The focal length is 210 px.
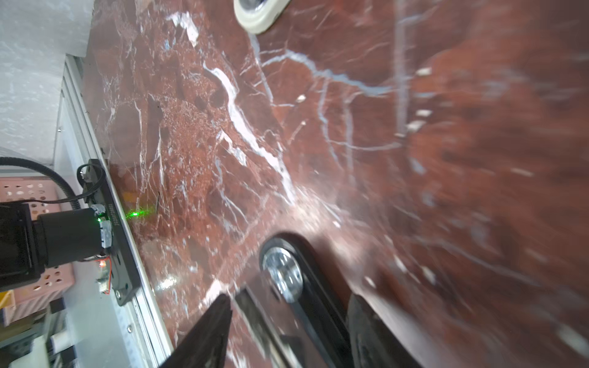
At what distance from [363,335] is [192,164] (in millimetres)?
170

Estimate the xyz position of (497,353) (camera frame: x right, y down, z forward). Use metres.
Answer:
(0.081, 0.060, 0.079)

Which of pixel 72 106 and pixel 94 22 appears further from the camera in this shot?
pixel 72 106

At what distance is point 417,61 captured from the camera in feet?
0.284

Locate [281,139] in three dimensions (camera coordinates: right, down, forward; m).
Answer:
(-0.004, -0.026, 0.128)

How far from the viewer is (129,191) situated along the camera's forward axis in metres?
0.264

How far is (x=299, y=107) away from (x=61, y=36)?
501 millimetres

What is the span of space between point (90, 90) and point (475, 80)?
457 mm

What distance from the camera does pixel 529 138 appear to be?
0.071 meters

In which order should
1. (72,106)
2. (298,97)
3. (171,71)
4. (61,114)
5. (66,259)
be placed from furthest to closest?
(61,114) > (72,106) > (66,259) > (171,71) > (298,97)

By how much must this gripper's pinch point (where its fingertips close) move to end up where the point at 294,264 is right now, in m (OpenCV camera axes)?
(0.005, -0.008, 0.025)

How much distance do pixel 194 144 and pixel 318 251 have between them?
5.24 inches

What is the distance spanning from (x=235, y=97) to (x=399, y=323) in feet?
0.517

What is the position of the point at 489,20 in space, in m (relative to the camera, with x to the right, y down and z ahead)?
(0.072, -0.055, 0.074)

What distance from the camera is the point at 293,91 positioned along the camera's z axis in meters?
0.121

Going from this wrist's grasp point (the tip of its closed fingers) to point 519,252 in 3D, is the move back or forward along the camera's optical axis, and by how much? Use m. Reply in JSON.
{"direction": "back", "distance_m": 0.020}

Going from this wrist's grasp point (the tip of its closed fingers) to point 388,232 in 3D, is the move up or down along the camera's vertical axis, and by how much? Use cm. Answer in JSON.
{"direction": "up", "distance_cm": 3.0}

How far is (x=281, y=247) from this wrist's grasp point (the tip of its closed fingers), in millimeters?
35

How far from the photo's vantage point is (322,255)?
118 mm

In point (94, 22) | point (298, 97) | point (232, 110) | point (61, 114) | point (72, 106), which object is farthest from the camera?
point (61, 114)

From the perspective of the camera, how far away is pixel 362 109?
100 mm

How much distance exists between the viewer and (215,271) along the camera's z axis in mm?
176

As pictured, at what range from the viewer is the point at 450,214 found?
8.4 centimetres

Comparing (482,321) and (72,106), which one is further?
(72,106)

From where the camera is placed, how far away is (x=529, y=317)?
7.4 centimetres

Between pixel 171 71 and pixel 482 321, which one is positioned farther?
pixel 171 71

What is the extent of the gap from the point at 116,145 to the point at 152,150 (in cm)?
10.3
